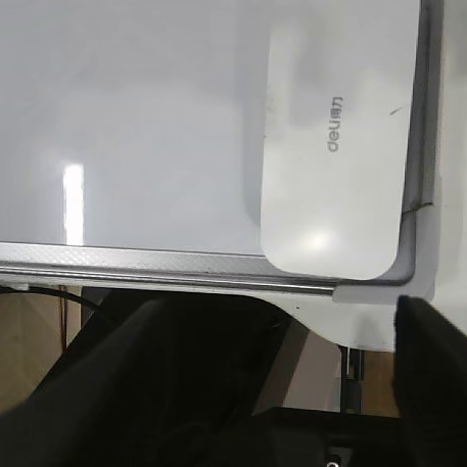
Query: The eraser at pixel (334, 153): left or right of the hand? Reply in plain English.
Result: Right, no doubt.
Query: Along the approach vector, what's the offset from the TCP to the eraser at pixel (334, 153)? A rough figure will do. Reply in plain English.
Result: 11 centimeters more.
